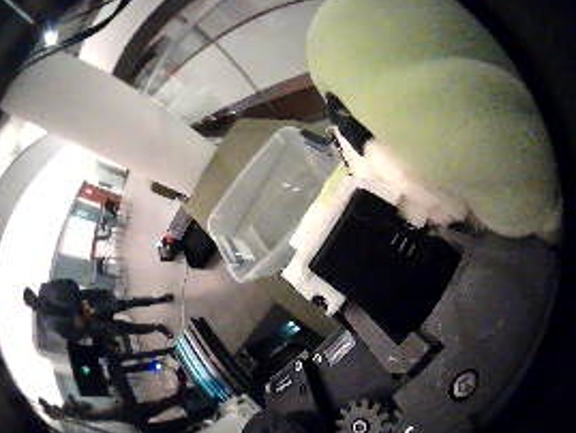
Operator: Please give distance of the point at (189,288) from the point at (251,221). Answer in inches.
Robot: approximately 59.1 inches
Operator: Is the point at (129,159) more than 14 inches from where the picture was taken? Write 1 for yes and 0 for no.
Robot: 1
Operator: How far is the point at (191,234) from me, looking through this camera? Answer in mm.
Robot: approximately 1606 millimeters
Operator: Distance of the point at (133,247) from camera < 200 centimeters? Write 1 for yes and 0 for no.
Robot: 0
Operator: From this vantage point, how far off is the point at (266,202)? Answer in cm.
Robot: approximately 69.8 centimeters
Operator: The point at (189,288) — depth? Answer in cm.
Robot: approximately 153.6 centimeters
